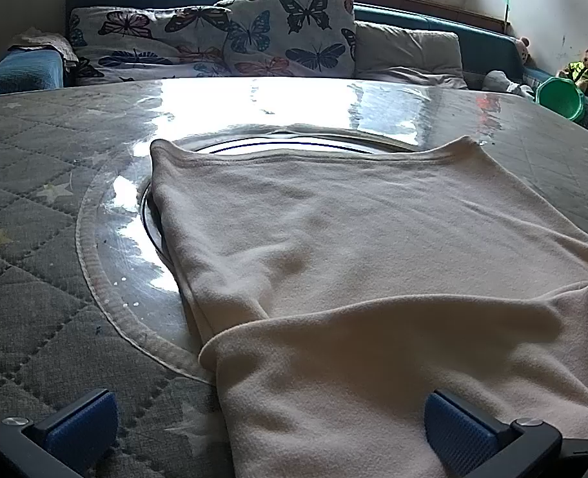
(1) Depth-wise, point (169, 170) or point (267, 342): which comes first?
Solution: point (267, 342)
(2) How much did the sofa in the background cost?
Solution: The photo doesn't show what the sofa cost, so I can't tell.
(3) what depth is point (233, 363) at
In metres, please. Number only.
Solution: 0.152
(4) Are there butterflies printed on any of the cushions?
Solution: Yes, the white cushions at the back have butterflies printed on them.
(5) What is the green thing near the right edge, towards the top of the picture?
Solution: It is a round, open green object that looks like a bucket or tub.
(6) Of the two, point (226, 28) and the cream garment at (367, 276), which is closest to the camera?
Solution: cream garment at (367, 276)
